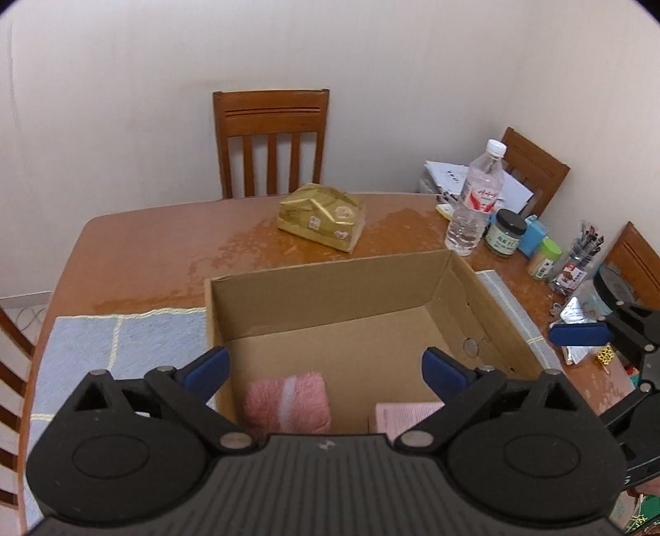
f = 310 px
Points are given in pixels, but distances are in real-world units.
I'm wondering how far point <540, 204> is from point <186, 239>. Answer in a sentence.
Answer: The distance separating point <186, 239> and point <540, 204> is roughly 1.259 m.
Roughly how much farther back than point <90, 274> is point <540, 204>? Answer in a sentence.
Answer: Compared with point <90, 274>, point <540, 204> is farther from the lens by 0.639 m.
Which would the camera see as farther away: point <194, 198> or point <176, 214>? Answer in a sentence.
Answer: Depth comparison of point <194, 198> and point <176, 214>: the farther is point <194, 198>.
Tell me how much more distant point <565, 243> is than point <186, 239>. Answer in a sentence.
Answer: Relative to the camera, point <565, 243> is deeper than point <186, 239> by 0.485 m.
